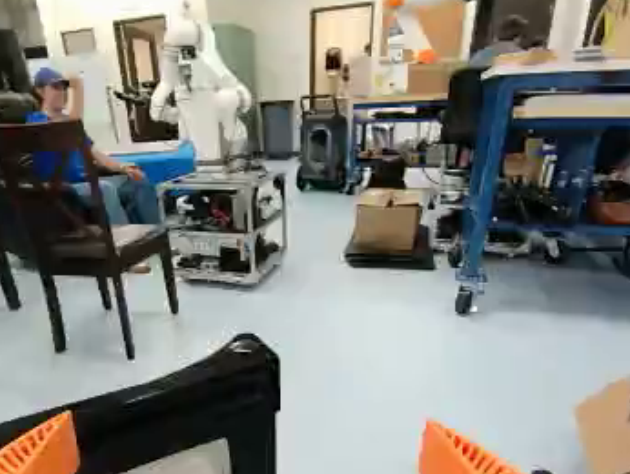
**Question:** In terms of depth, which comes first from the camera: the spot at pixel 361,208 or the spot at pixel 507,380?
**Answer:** the spot at pixel 507,380

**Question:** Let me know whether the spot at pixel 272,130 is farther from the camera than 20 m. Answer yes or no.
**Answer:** no

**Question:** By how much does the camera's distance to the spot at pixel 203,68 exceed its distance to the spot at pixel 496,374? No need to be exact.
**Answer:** approximately 1.3 m

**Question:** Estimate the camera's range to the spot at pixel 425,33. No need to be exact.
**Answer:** approximately 5.4 m

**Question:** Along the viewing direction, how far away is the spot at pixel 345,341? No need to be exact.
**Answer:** approximately 1.8 m

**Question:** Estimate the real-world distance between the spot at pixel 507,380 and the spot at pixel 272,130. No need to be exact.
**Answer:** approximately 5.7 m

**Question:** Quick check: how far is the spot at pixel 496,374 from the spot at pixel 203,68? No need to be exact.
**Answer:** approximately 2.4 m

